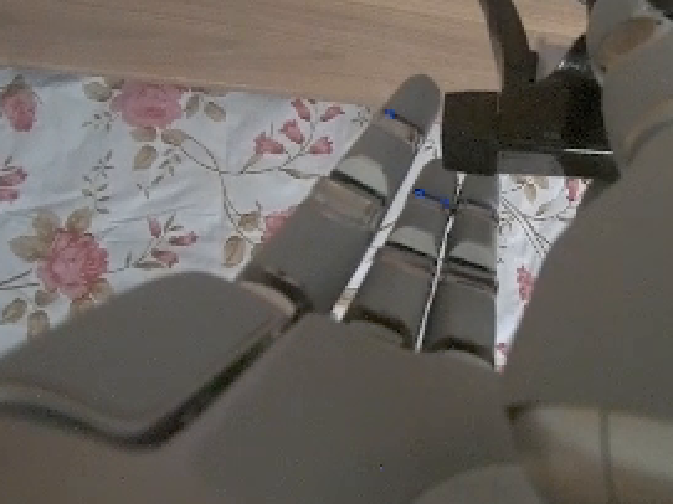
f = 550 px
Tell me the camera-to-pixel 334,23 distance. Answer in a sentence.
The distance between the lens and pixel 334,23 is 479 millimetres.
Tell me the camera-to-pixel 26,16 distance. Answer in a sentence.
The distance between the lens and pixel 26,16 is 539 millimetres.
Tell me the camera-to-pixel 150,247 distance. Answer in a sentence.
The distance between the lens and pixel 150,247 is 610 millimetres.
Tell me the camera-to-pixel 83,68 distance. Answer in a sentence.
The distance between the lens and pixel 83,68 is 614 millimetres.
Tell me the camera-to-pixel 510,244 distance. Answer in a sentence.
The distance between the lens and pixel 510,244 is 594 millimetres.
